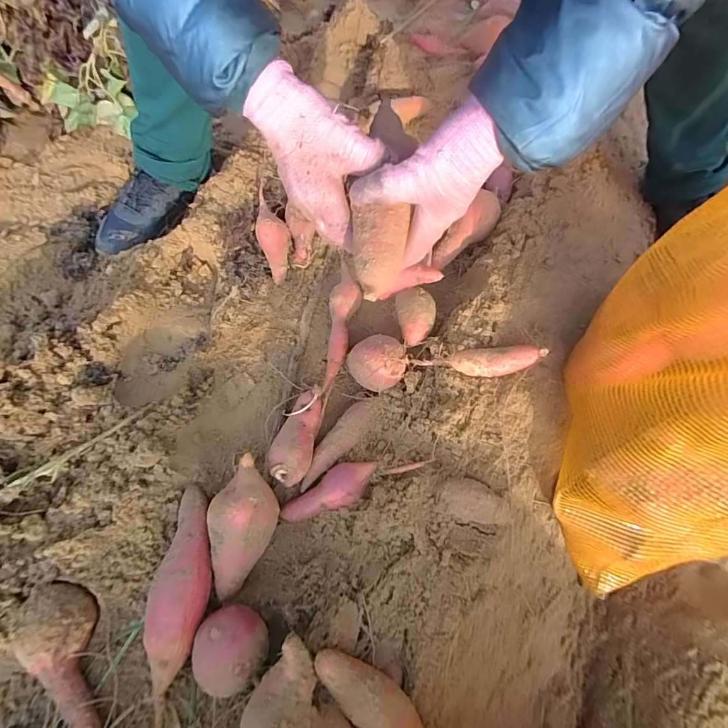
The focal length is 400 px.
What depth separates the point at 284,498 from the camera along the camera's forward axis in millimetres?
448

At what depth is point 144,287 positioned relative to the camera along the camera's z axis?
1.733 feet

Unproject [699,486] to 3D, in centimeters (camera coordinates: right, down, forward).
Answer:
(27.5, 10.1, 32.6)

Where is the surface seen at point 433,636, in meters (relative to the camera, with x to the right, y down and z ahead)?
(0.063, 0.247, 0.360)

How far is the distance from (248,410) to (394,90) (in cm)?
62.5

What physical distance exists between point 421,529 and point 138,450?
302 mm

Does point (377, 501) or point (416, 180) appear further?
point (377, 501)

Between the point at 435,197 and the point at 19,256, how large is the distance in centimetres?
61.3

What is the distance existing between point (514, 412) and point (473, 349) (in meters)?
0.084

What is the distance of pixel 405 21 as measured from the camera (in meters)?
0.812

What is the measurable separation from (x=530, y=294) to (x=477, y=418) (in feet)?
0.579

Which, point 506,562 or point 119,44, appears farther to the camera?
point 119,44

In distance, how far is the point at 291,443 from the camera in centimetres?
42.6

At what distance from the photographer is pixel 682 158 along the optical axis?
1.824ft

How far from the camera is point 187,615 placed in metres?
0.360

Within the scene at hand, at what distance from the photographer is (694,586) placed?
0.440m

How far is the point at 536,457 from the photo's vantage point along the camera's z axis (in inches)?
17.55

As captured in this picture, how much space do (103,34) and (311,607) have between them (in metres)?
0.769

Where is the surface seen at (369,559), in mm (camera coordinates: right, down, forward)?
(5, 199, 404)

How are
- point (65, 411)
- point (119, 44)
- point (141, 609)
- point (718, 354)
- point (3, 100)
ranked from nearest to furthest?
point (718, 354)
point (141, 609)
point (65, 411)
point (119, 44)
point (3, 100)

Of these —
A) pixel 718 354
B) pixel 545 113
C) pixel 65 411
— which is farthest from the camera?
pixel 65 411

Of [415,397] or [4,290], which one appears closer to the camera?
[415,397]

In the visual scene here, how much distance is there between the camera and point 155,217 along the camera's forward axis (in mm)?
611
